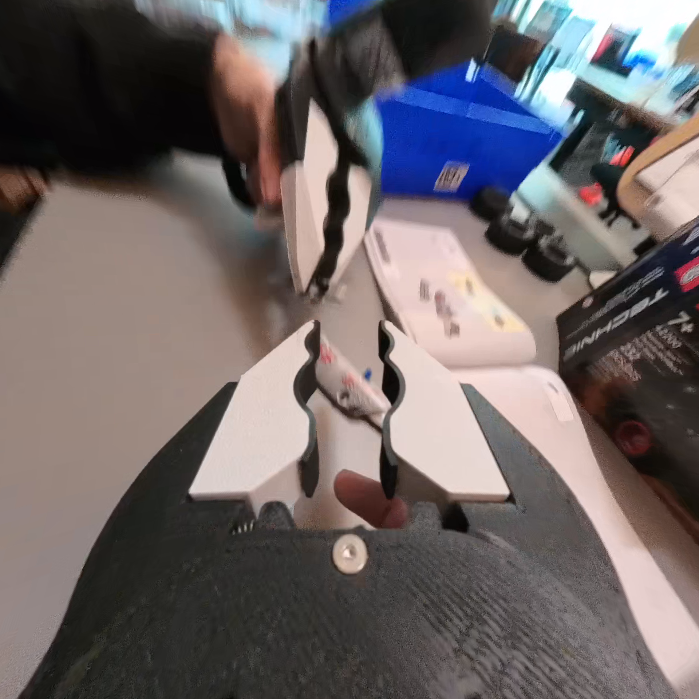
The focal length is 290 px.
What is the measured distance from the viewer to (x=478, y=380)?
0.751ft

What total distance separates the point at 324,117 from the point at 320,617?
22.2 cm

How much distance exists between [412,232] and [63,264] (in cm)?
31.7

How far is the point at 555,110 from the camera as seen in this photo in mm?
3959

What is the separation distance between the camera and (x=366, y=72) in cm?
19.3

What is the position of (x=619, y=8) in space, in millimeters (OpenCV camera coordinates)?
(3293, -4160, 3582)

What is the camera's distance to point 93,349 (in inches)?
7.02

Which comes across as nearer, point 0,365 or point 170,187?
point 0,365

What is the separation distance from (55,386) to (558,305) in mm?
447

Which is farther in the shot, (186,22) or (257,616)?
(186,22)

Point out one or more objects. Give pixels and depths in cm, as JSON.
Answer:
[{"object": "black box", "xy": [635, 340], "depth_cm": 21.7}, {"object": "blue bin", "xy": [454, 143], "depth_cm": 34.2}, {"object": "blue pin", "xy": [367, 374], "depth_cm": 21.6}]

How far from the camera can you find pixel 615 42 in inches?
117.67

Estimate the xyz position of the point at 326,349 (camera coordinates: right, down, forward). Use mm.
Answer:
(-16, 0, 203)

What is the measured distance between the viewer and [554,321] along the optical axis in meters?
0.320

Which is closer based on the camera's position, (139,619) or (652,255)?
(139,619)

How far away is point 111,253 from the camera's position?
21.9 cm

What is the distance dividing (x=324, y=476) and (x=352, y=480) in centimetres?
1.7

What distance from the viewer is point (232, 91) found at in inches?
7.60
